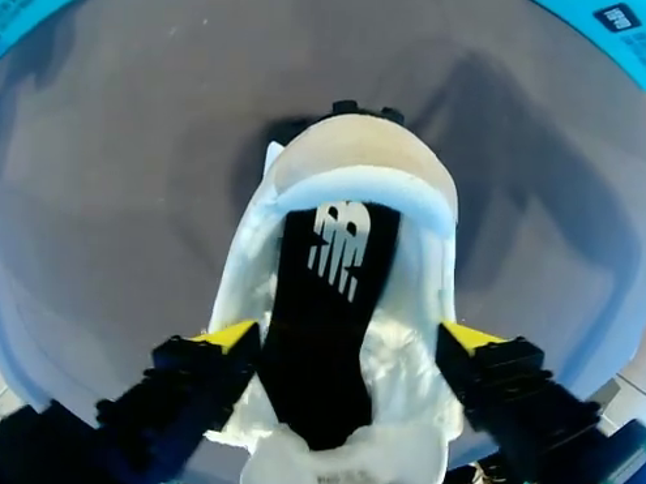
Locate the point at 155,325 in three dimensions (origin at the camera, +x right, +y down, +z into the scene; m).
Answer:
(-0.139, 0.070, 0.190)

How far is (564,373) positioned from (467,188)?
37.1 cm

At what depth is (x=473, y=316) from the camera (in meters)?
0.210

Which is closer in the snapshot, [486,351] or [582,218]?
[486,351]

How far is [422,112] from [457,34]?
8.2cm

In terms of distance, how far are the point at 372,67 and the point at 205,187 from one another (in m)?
0.138

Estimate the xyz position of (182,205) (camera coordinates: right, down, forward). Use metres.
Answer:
(-0.097, -0.023, 0.170)

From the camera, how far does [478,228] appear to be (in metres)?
0.190

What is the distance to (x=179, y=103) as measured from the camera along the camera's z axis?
0.153 metres

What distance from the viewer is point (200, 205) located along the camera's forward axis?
0.562ft

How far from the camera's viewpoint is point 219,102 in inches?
6.13

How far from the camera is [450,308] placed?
105mm

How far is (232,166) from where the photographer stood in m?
0.167

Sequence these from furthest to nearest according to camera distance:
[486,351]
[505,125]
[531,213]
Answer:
1. [531,213]
2. [505,125]
3. [486,351]

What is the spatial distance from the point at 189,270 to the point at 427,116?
7.88 inches

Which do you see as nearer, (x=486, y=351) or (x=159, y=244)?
(x=486, y=351)

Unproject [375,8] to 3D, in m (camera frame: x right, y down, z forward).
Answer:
(0.033, -0.169, 0.144)

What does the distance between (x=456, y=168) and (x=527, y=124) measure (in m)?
0.091

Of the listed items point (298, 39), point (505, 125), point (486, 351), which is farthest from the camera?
point (505, 125)

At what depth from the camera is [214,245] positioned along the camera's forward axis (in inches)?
7.03

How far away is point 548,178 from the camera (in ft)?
0.604

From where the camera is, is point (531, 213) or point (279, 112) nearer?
point (279, 112)

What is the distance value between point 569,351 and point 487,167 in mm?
322
